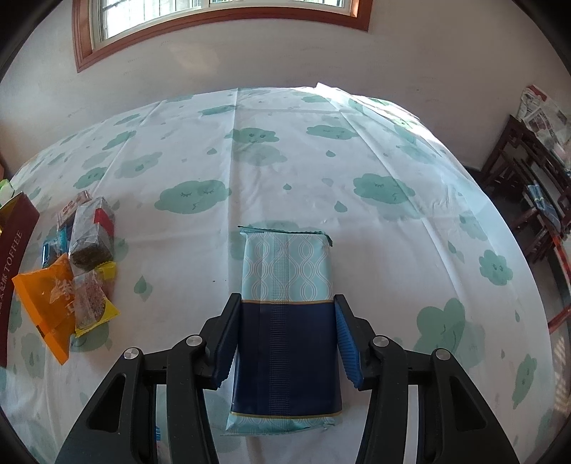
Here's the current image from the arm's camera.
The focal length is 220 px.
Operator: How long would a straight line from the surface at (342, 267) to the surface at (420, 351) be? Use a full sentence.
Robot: A straight line from the surface at (342, 267) to the surface at (420, 351) would be 8.2 cm long.
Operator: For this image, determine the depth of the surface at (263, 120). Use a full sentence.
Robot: In camera coordinates, the surface at (263, 120) has a depth of 27.7 cm.
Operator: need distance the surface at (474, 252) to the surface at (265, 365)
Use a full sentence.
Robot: The actual distance between the surface at (474, 252) and the surface at (265, 365) is close to 21.8 cm.
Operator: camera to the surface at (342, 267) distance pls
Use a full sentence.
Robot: The camera sees the surface at (342, 267) at a depth of 14.7 cm.
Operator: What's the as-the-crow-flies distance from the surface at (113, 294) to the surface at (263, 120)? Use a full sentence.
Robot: The direct distance between the surface at (113, 294) and the surface at (263, 120) works out to 27.9 cm.
